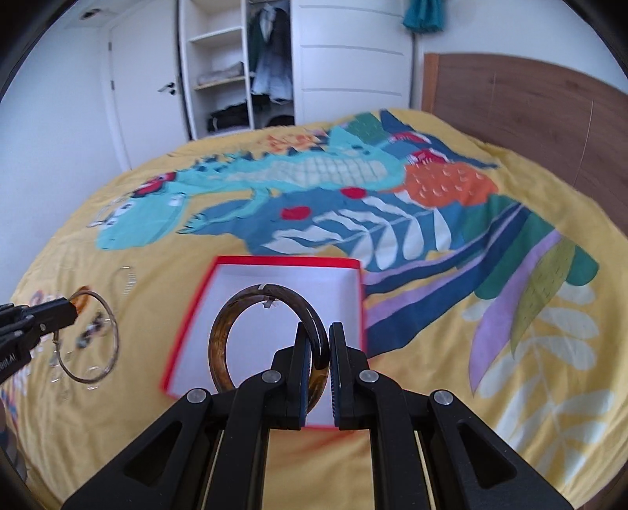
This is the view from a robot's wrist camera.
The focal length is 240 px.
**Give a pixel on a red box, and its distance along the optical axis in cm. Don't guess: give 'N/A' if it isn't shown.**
(188,318), 26.4 cm

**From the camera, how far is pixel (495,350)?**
22.7 cm

